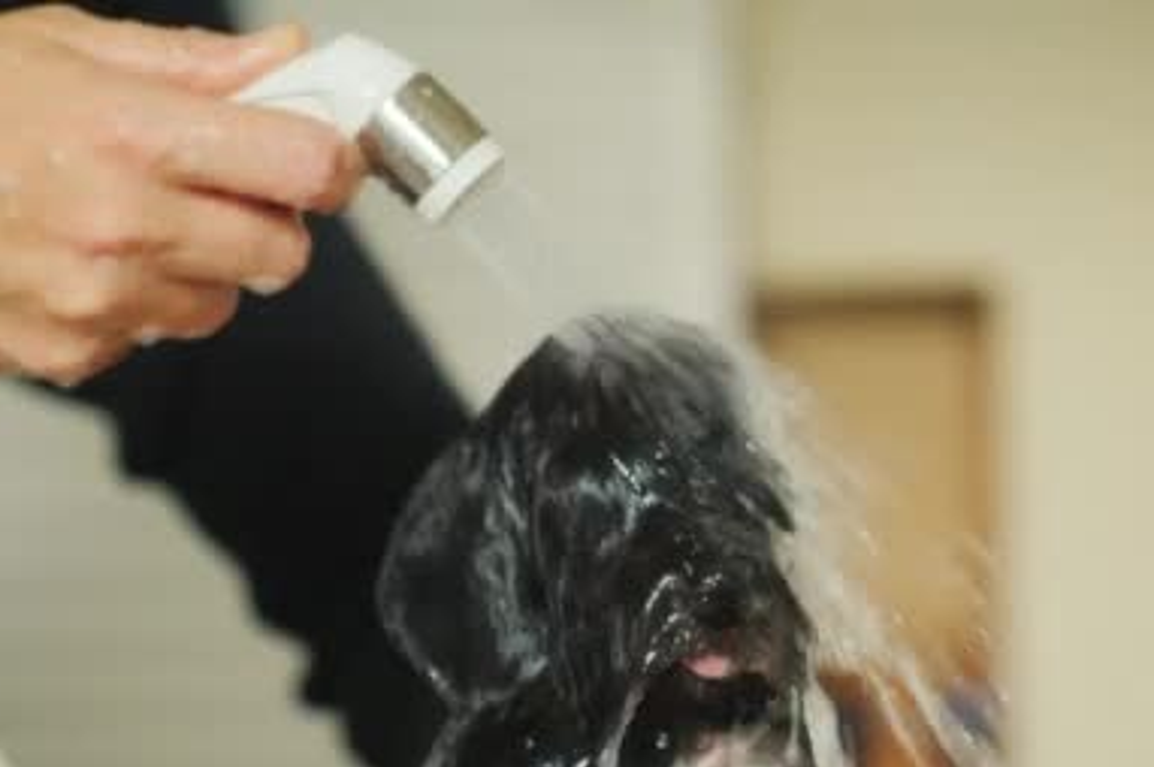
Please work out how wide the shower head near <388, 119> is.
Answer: 38 millimetres
